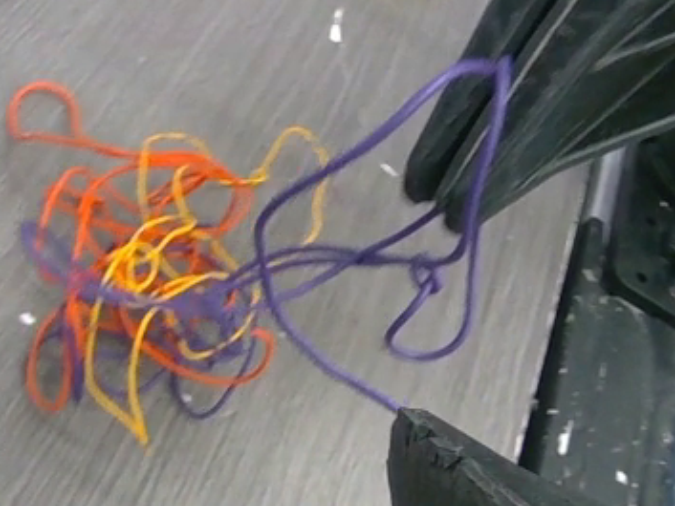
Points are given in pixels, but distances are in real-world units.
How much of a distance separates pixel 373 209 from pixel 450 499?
0.27 meters

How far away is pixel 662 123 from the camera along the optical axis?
18.3 cm

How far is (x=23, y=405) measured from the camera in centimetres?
25.8

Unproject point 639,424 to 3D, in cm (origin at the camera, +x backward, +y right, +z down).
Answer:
(-37.7, 12.9, 7.5)

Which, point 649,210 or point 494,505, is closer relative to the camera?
point 494,505

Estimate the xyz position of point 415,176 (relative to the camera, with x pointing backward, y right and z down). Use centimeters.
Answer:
(-16.2, 1.4, -1.4)

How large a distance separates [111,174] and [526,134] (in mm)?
205

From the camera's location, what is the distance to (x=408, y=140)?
412 millimetres

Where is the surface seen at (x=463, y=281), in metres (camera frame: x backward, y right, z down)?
(-0.378, 0.054, 0.013)

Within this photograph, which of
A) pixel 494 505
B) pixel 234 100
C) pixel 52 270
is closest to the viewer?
pixel 494 505

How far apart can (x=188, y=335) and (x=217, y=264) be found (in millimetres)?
36

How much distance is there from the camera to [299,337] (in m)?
0.32

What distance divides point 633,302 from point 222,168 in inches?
8.11

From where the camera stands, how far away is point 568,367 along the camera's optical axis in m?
0.38

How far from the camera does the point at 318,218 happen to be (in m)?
0.36

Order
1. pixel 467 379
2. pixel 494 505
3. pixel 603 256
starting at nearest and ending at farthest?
pixel 494 505 → pixel 467 379 → pixel 603 256

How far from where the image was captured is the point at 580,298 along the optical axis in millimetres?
403

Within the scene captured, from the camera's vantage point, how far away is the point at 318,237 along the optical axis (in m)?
0.35

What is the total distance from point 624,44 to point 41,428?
199mm

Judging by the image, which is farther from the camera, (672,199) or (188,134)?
(672,199)

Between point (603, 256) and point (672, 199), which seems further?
point (672, 199)

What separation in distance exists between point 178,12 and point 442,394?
0.21 m

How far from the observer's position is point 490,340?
366 mm
